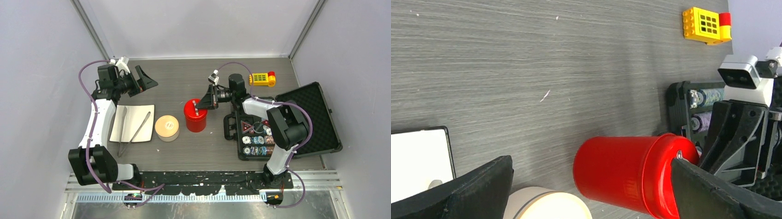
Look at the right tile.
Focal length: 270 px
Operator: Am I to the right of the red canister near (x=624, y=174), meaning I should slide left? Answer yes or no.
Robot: no
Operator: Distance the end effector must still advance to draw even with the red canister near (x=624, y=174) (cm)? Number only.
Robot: 9.3
